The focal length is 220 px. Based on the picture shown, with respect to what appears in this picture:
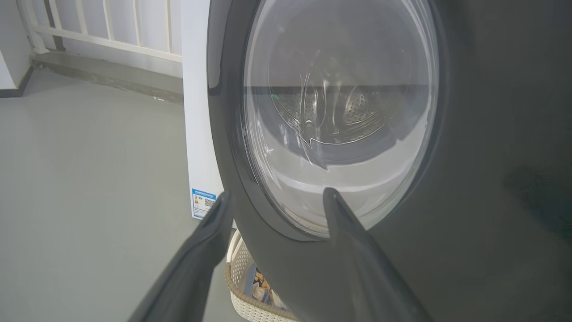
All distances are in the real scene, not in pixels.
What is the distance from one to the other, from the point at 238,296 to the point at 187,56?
1.419 feet

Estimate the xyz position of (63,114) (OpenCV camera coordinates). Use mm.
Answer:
(-932, -172, 880)

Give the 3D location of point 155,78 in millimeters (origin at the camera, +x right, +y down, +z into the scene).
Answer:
(-697, -416, 1162)

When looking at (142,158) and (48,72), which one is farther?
(48,72)

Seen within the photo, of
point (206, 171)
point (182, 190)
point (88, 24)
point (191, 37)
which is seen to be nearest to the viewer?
point (191, 37)

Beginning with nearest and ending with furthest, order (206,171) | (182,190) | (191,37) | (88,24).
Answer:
(191,37) → (206,171) → (182,190) → (88,24)

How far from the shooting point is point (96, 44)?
111.3 centimetres

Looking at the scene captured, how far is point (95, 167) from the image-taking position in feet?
2.34

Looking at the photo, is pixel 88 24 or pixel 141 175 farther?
pixel 88 24

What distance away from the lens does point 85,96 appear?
3.370 ft

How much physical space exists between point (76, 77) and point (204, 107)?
1.23m

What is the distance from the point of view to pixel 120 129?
89.3 centimetres

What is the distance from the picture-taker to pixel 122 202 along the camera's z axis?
624 millimetres

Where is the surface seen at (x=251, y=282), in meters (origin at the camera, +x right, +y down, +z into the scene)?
(-0.074, 0.276, 0.473)

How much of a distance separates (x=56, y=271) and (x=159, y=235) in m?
0.21

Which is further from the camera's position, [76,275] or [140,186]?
[140,186]

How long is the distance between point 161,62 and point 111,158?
0.66 metres

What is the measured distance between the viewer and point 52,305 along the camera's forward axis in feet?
1.28

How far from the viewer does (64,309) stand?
391 mm

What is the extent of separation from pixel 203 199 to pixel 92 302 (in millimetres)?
292

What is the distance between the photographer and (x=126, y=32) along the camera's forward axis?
1.05 meters

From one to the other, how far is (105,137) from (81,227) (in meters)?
0.43

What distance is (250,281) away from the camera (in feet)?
1.56
